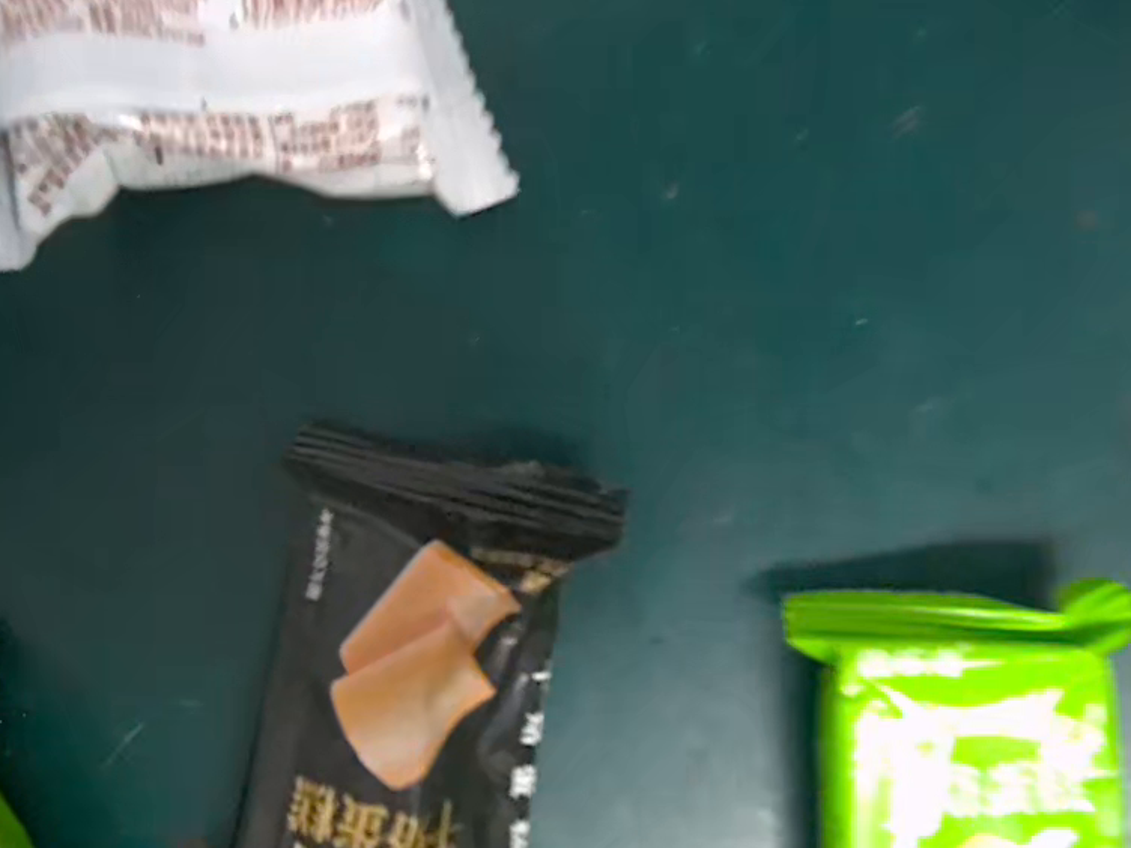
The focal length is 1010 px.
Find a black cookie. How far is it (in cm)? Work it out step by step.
Pixel: (418, 723)
Opposite edges: (264, 697), (537, 744)
Apparent span = √((537 - 264)² + (744 - 697)²) = 277 px
True span ≈ 4.2 cm
Distance = focal length × true span / apparent span = 1010 × 4.2 / 277 = 15.3 cm
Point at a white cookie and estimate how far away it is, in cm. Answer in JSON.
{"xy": [208, 50], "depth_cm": 14.4}
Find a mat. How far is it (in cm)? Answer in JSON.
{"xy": [1130, 115], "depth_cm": 16.6}
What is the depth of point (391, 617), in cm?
15.0
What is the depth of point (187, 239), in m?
0.165
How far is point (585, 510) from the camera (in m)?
0.157
